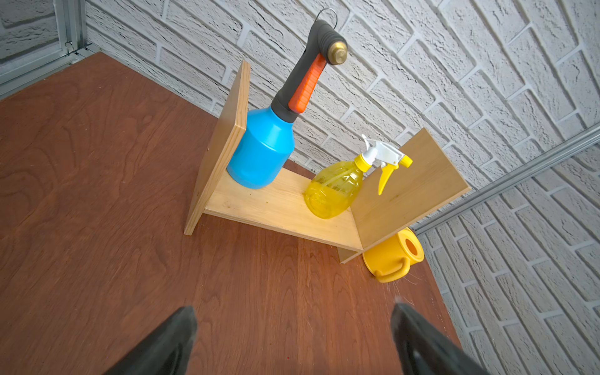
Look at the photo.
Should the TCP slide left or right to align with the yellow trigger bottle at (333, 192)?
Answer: right
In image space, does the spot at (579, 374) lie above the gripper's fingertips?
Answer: no
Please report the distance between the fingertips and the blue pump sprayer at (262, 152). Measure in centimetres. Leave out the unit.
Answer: 24.7
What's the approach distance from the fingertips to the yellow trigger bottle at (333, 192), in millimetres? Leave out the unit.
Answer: 294
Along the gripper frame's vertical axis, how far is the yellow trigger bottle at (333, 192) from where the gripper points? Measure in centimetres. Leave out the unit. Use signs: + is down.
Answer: 9.0
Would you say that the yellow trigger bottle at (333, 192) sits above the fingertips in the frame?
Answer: yes
